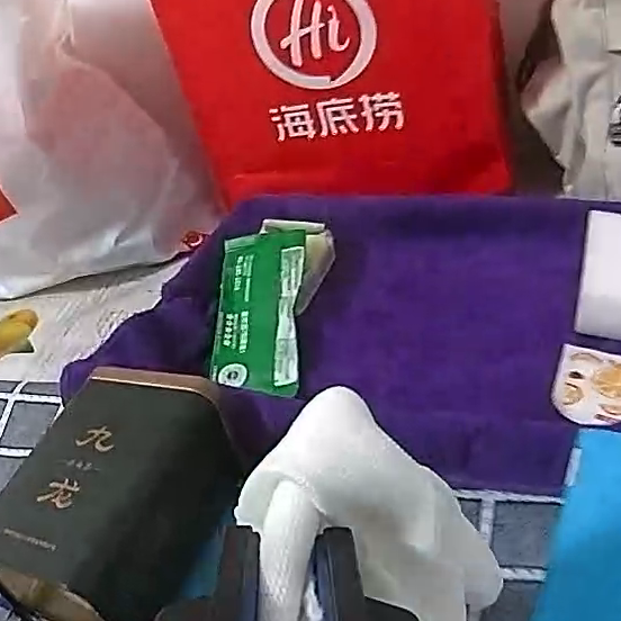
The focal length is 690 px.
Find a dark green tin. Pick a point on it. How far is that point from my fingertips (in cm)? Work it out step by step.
Where the fingertips would meet: pixel (292, 562), depth ~ 12.9 cm
Dark green tin: pixel (105, 506), depth ~ 26.9 cm
Ahead = object depth - fingertip depth = 26.9 - 12.9 = 14.0 cm
Right of the fingertips ~ -7.5 cm
Down from the fingertips ~ 1.8 cm
Distance = sqrt(ahead**2 + right**2 + down**2) = sqrt(14.0**2 + (-7.5)**2 + 1.8**2) = 16.0 cm
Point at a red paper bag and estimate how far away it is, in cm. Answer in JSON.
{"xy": [330, 34], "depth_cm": 41.6}
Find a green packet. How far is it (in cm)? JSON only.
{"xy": [260, 326], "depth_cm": 40.8}
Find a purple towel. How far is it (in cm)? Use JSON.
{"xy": [442, 305], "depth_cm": 40.8}
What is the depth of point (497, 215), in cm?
43.2
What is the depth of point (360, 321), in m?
0.415
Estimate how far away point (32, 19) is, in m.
0.407
